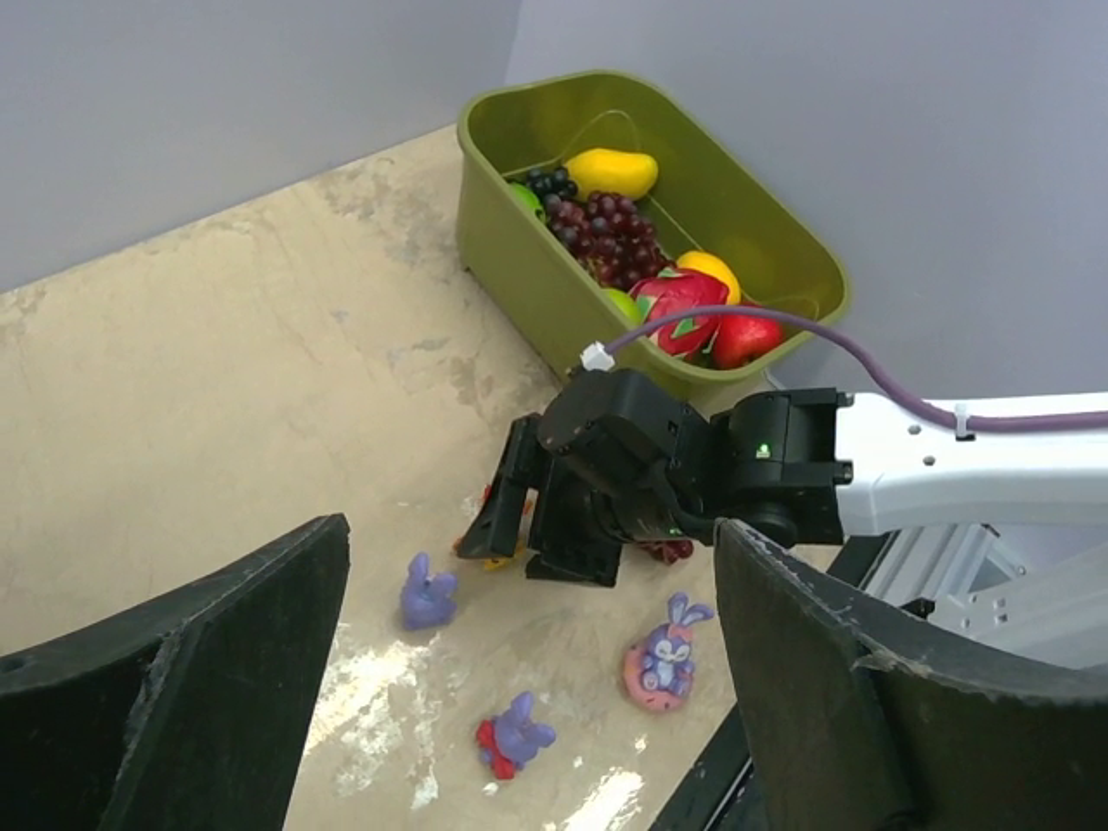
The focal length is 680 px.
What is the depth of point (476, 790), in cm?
49.4
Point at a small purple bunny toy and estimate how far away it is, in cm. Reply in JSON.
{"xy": [428, 605], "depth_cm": 50.0}
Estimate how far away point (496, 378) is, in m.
0.691
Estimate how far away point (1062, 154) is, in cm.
54.5
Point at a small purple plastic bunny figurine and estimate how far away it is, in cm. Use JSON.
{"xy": [667, 665], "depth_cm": 55.3}
